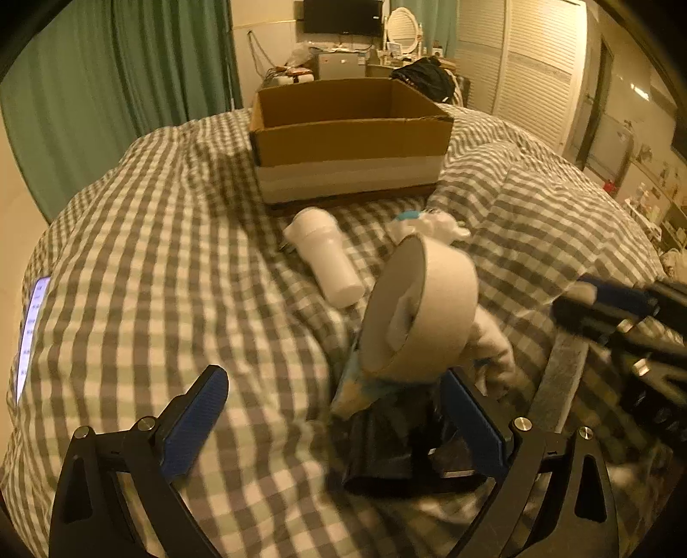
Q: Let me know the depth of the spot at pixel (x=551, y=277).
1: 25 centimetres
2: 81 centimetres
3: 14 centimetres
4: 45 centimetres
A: 3
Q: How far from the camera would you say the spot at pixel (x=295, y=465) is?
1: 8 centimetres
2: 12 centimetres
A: 2
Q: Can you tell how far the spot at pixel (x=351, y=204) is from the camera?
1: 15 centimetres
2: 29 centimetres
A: 2
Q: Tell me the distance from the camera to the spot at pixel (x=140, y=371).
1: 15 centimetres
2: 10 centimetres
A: 2
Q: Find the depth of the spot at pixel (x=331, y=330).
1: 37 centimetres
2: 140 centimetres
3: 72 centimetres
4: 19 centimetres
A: 4
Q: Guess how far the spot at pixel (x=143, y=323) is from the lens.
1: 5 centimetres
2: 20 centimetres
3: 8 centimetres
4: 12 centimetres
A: 4
